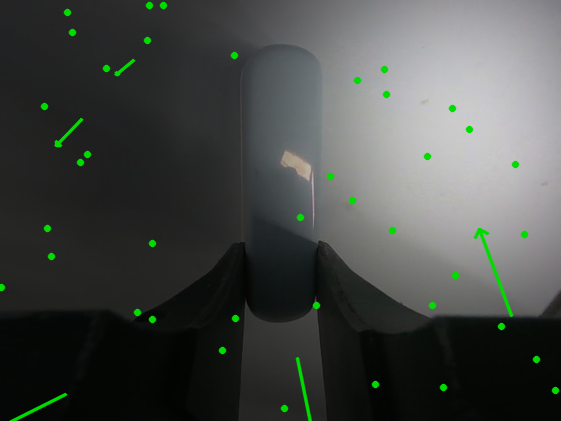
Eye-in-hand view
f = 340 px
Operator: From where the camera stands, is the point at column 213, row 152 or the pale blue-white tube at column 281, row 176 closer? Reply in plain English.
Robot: The pale blue-white tube at column 281, row 176 sits closer.
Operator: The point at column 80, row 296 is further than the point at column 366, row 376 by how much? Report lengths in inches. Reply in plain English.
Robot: The point at column 80, row 296 sits 4.3 inches further back.
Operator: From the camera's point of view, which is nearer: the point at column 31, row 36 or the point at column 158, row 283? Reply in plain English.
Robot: Going with the point at column 31, row 36.
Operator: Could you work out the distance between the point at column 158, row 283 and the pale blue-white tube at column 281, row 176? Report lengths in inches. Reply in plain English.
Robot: My estimate is 3.7 inches.
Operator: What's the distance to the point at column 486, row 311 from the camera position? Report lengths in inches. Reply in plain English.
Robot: Maybe 8.9 inches.
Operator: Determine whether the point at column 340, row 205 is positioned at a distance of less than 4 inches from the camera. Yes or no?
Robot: No.
